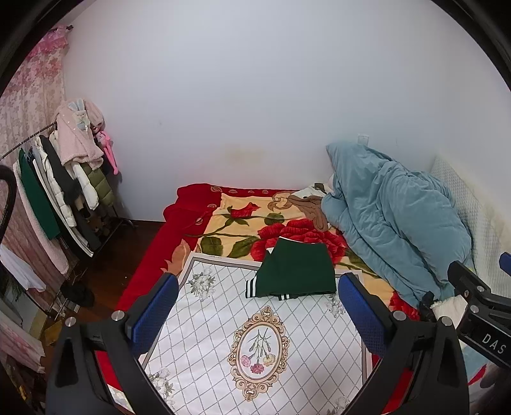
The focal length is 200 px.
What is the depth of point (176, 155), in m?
1.34
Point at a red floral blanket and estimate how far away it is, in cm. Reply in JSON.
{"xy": [243, 223], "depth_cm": 112.7}
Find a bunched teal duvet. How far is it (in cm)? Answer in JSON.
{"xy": [393, 217], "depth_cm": 76.8}
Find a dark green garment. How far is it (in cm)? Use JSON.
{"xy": [295, 270], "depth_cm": 82.0}
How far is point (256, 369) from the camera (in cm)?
51.7
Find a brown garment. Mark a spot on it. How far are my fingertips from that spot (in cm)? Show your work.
Where the fingertips would meet: pixel (258, 265), depth: about 13.1 cm
Brown garment: pixel (311, 207), depth: about 117.2 cm
Ahead = object depth - fingertip depth = 117.2 - 13.1 = 104.1 cm
Right of the fingertips: about 32.5 cm
Down from the fingertips: about -7.6 cm
Total distance = sqrt(ahead^2 + right^2 + down^2) = sqrt(104.1^2 + 32.5^2 + (-7.6)^2) = 109.3 cm
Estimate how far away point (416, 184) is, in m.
0.69
